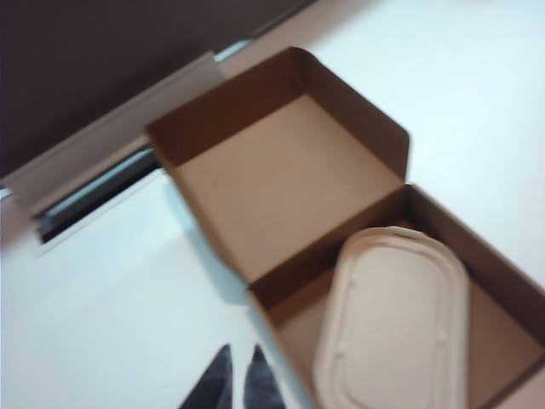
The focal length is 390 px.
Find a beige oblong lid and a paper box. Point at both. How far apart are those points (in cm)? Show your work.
Beige oblong lid: pixel (396, 324), depth ≈ 36.2 cm
Paper box: pixel (502, 274), depth ≈ 34.4 cm
Difference in the image plane ≈ 10.1 cm
Depth difference = 36.2 − 34.4 = 1.8 cm
Distance = √(difference in the image plane² + depth difference²) = √(10.1² + 1.8²) = 10.3 cm
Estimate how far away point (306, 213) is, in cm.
42.0
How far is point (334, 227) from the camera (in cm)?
37.9
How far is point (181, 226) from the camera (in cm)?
49.7
